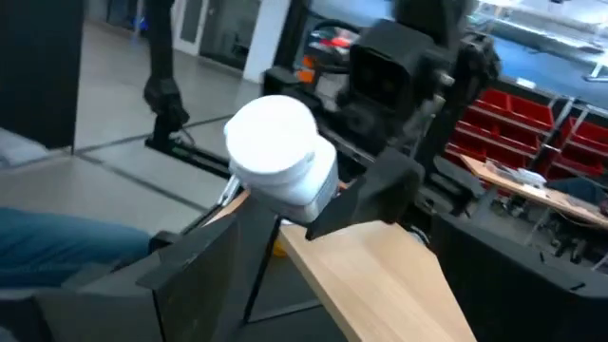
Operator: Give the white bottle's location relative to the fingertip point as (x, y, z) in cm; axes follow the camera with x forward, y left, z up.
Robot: 1.6, 1.9, 2.1
